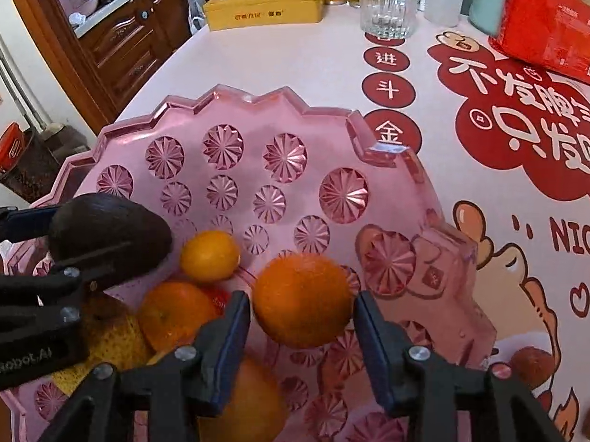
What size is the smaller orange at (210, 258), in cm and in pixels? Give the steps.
True size ≈ 3.0 cm
Opposite edges: (210, 230), (210, 283)
Size in pixels = 283 − 230 = 53 px
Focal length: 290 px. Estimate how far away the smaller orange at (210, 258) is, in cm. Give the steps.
Depth = focal length × true size ÷ size in pixels = 290 × 3.0 ÷ 53 = 16.4 cm
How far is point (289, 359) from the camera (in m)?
0.151
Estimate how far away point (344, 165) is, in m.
0.147
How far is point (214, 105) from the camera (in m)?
0.166
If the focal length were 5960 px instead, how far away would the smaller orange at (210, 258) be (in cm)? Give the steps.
Depth = focal length × true size ÷ size in pixels = 5960 × 3.0 ÷ 53 = 337.4 cm
